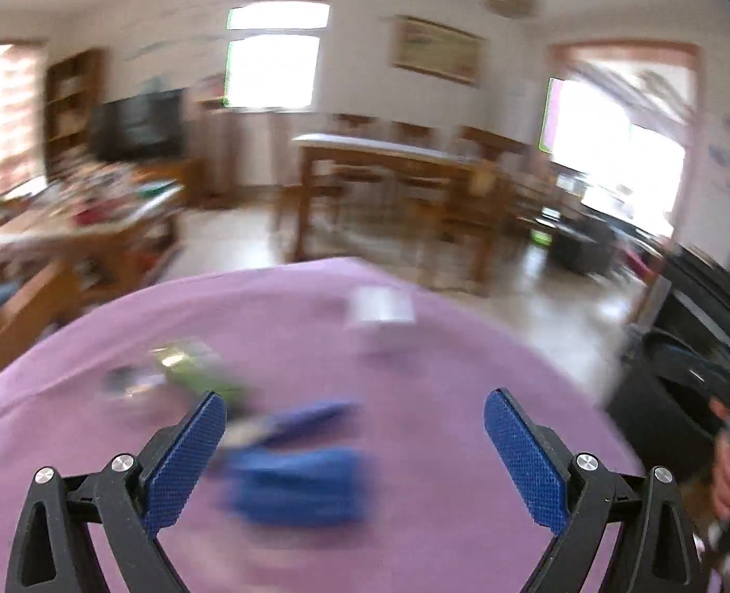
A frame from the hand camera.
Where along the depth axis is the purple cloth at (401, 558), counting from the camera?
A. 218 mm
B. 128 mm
B

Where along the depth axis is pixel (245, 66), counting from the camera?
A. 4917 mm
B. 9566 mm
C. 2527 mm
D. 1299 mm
C

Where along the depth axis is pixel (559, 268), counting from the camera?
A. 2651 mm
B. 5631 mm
A

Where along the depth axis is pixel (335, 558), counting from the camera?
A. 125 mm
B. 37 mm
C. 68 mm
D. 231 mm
A

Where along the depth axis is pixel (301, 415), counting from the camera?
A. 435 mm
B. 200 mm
B

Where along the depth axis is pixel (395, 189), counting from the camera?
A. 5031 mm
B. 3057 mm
B

